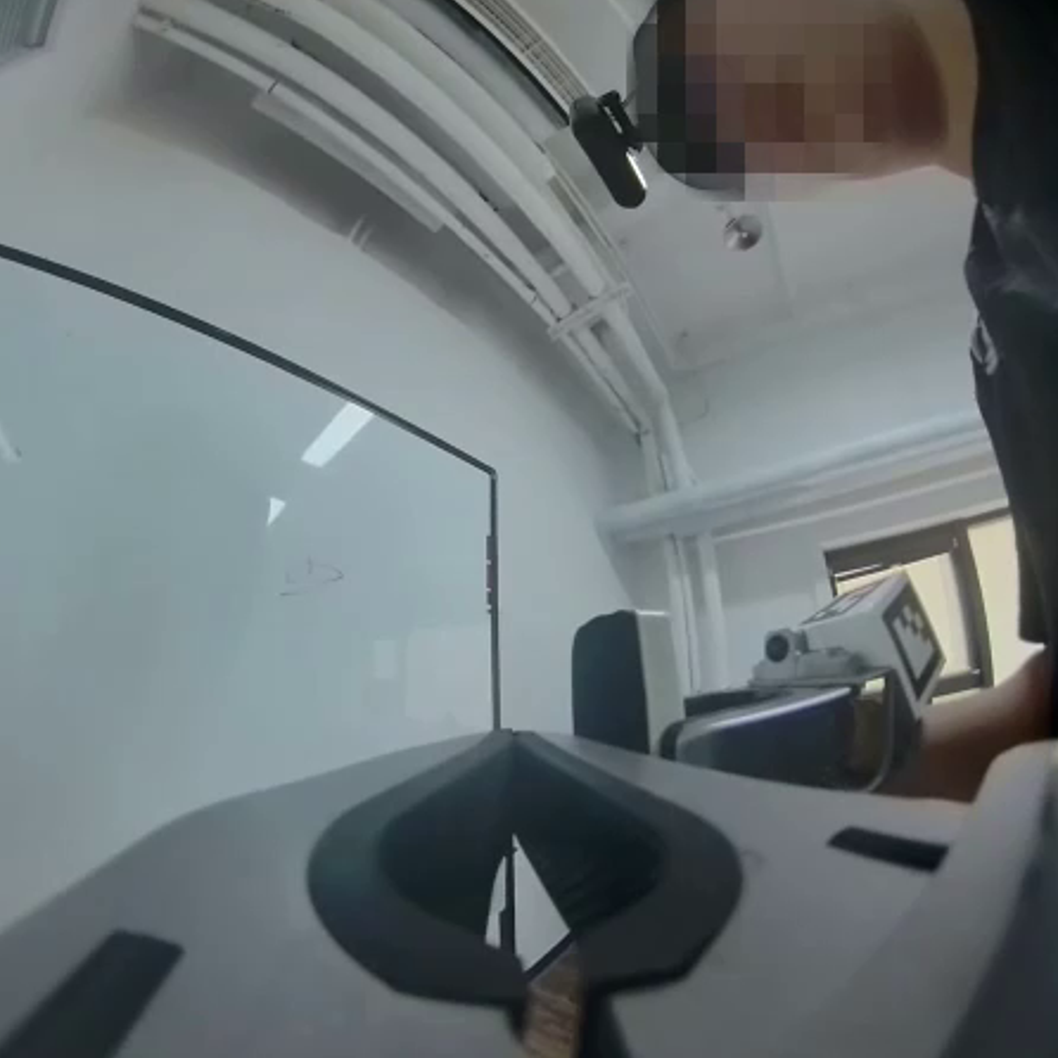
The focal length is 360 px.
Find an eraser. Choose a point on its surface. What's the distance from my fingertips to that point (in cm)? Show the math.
Where the fingertips would meet: at (537, 720), depth ~ 11.0 cm
Eraser: at (622, 679), depth ~ 14.7 cm
Forward = object depth - fingertip depth = 14.7 - 11.0 = 3.7 cm
Right of the fingertips ~ 3.9 cm
Down from the fingertips ~ 0.0 cm
Distance = sqrt(forward**2 + right**2 + down**2) = sqrt(3.7**2 + 3.9**2 + 0.0**2) = 5.4 cm
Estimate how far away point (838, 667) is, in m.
0.15
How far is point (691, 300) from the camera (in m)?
1.83
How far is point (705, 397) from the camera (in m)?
2.04
